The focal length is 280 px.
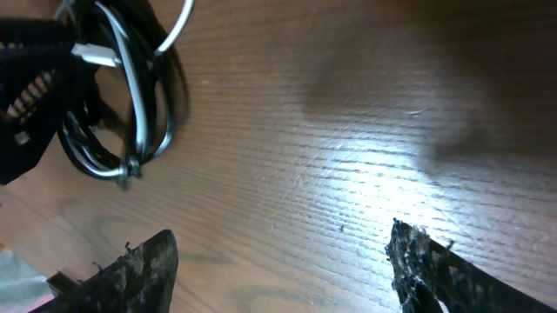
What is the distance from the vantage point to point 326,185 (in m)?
0.137

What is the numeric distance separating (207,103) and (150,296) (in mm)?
105

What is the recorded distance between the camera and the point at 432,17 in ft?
0.299

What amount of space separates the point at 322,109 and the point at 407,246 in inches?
2.58

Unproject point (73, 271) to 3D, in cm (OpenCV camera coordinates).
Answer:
(-32.3, 18.6, 44.7)

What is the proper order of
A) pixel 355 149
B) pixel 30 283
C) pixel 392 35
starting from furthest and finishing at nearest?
pixel 30 283
pixel 355 149
pixel 392 35

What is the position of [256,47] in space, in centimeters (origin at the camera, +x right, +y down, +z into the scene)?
(-0.9, -4.9, 12.9)

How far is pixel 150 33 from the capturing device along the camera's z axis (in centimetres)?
15.8

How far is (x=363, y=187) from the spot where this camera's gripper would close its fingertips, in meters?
0.055

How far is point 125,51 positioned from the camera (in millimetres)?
155

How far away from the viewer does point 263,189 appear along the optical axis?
160 mm

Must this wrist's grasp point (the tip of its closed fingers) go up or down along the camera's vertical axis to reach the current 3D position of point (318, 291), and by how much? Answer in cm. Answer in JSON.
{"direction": "down", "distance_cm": 4.6}

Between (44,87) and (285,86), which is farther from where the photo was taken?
(44,87)

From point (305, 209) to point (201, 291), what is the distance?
15.4cm

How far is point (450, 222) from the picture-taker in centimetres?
11.2

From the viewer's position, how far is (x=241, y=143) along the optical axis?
0.509 ft

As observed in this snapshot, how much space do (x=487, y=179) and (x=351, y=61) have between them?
0.215 feet

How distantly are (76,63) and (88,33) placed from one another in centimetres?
2.7

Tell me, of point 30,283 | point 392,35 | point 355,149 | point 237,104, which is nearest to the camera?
point 392,35

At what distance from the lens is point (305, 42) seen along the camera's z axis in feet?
0.380

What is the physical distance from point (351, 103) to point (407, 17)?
3.6cm

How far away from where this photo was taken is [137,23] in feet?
0.514

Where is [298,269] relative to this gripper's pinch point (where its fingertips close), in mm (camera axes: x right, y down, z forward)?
(14, 33, 74)

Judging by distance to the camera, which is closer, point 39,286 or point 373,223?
point 373,223

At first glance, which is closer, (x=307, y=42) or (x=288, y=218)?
(x=307, y=42)

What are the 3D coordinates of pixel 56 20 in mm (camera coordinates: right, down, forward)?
(-135, -83, 172)

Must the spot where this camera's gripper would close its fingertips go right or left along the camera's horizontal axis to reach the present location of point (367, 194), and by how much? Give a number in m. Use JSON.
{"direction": "right", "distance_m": 0.041}
